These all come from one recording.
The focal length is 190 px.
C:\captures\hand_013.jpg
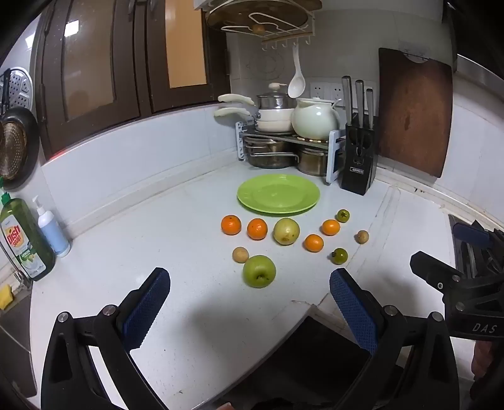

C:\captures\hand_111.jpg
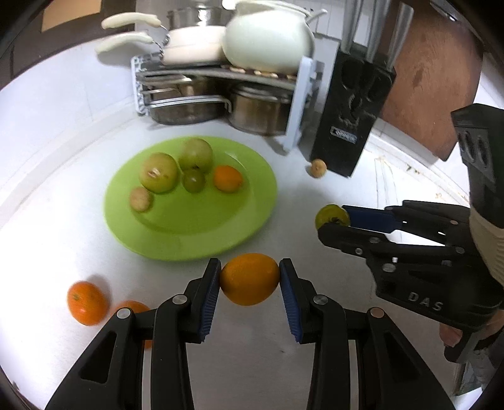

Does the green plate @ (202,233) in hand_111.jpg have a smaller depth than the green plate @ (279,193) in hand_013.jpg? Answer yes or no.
Yes
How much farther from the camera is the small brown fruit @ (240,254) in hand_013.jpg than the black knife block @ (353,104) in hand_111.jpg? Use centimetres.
10.7 centimetres
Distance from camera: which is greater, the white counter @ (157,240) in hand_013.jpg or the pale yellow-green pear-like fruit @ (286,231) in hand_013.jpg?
The white counter
